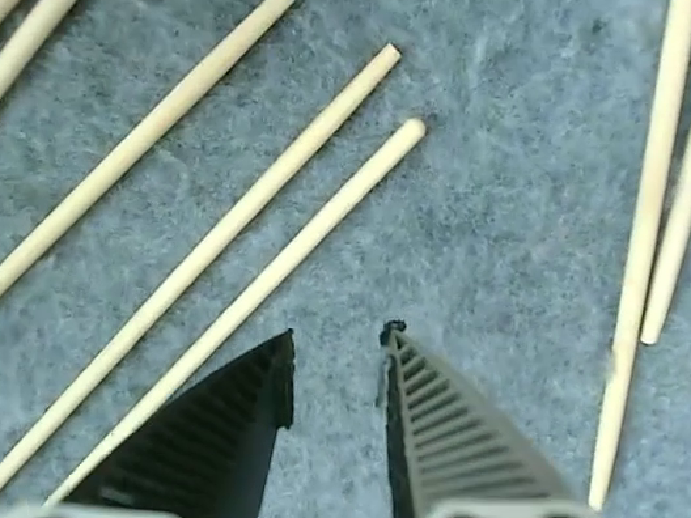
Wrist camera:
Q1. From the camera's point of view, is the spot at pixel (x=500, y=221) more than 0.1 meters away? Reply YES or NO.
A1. YES

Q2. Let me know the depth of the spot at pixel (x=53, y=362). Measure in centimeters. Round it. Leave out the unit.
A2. 18

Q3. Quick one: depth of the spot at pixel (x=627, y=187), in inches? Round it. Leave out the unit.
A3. 6

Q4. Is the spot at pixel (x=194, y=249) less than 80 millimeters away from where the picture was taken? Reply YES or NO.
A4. NO

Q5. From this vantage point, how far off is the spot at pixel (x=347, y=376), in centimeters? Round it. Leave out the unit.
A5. 18

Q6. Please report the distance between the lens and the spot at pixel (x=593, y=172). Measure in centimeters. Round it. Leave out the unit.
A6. 15

